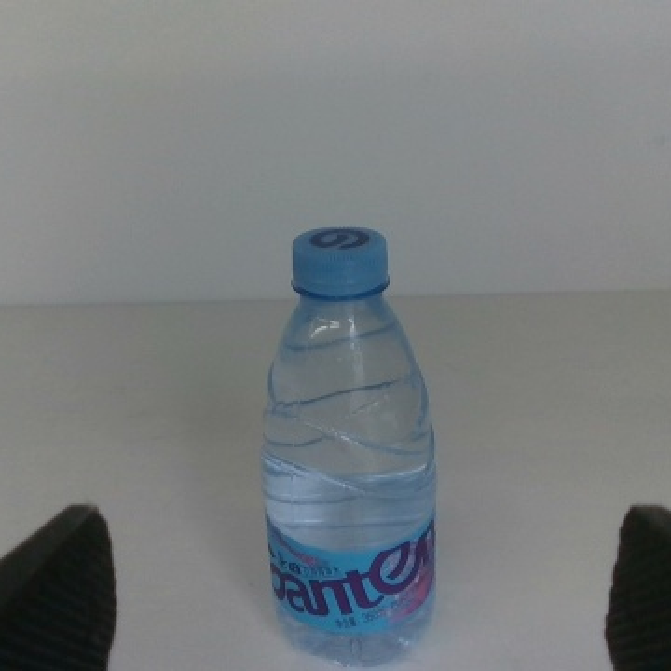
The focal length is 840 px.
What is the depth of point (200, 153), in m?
0.596
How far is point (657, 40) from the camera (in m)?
0.546
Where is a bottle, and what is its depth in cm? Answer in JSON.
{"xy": [347, 429], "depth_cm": 27.0}
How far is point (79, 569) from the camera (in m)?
0.103
